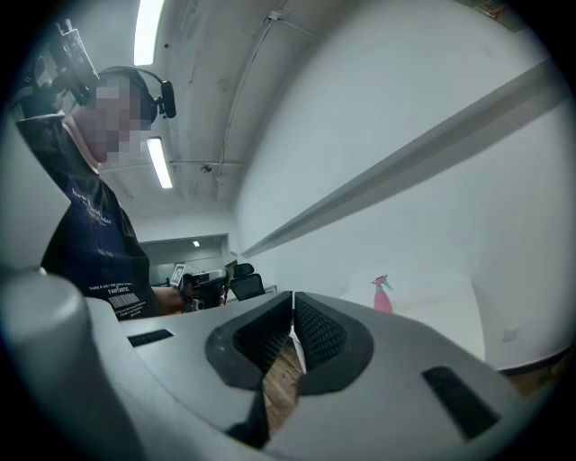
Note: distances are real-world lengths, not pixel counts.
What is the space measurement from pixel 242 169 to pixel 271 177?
1424mm

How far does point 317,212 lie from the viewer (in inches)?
48.94

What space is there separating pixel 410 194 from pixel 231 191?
12.093 feet

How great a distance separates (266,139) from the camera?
1.619m

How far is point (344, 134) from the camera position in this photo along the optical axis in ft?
2.414

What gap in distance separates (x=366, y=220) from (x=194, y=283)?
976 mm

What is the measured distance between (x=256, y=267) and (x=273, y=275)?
84.4cm

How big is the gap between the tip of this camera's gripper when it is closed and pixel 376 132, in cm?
86.3

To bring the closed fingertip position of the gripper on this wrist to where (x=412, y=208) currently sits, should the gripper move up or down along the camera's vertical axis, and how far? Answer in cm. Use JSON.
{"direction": "up", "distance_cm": 16.0}

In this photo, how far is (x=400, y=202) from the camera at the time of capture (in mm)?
669

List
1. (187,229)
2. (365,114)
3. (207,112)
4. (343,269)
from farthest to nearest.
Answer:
(187,229)
(207,112)
(343,269)
(365,114)

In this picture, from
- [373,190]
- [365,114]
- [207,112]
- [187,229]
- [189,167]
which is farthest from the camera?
[187,229]

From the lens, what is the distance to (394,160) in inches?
24.04

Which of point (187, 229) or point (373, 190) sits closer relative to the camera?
point (373, 190)

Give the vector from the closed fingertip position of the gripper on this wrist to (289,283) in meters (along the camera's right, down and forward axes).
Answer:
(-0.021, 0.695, 1.633)

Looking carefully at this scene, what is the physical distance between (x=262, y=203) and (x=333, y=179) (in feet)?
3.923

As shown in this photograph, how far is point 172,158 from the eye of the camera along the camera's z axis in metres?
1.872

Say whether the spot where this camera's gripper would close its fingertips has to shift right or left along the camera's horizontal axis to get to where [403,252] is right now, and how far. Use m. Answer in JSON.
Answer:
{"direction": "right", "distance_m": 0.668}

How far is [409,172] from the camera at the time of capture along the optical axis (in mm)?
603

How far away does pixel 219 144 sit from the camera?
213.5 cm

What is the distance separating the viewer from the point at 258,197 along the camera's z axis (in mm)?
1939

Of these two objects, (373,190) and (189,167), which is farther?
(189,167)

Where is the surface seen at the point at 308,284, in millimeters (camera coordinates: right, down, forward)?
(185, 634, 1420)

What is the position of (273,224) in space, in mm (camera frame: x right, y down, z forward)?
(-218, -33, 1601)

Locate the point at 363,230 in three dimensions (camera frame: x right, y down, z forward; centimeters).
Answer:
(50.1, 1.8, 88.4)

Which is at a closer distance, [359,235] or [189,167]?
[359,235]

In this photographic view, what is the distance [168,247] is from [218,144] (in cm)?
494.7
